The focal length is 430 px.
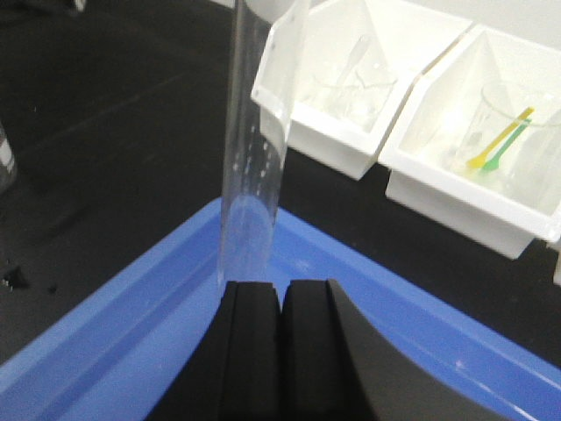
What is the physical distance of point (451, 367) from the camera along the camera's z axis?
1.004 feet

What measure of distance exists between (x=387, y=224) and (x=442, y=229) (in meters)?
0.053

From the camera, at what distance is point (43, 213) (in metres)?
0.394

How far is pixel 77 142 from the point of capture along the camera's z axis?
47.7 cm

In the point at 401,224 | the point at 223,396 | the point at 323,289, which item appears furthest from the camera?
the point at 401,224

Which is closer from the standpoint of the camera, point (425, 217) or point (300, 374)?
point (300, 374)

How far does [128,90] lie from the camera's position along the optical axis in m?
0.567

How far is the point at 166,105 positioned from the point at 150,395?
14.52 inches

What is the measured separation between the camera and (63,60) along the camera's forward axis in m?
0.608

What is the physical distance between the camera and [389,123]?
0.396 m

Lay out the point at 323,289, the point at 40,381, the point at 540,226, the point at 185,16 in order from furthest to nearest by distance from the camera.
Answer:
the point at 185,16, the point at 540,226, the point at 40,381, the point at 323,289

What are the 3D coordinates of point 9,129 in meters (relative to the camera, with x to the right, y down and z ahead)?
(-0.302, -0.076, 0.481)

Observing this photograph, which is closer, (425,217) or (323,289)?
(323,289)

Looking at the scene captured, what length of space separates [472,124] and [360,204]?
0.139 metres

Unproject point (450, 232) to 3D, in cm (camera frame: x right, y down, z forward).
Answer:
(16.5, 3.4, 42.2)

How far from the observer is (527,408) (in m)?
0.286

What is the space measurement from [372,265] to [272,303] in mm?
254

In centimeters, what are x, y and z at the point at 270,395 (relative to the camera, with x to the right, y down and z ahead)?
(-0.2, 3.4, 7.4)

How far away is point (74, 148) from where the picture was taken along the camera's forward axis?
1.533 feet

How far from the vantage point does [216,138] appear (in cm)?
50.8

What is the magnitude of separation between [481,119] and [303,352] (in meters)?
0.404

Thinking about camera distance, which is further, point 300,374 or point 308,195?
point 308,195

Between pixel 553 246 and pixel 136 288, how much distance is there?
0.374 meters
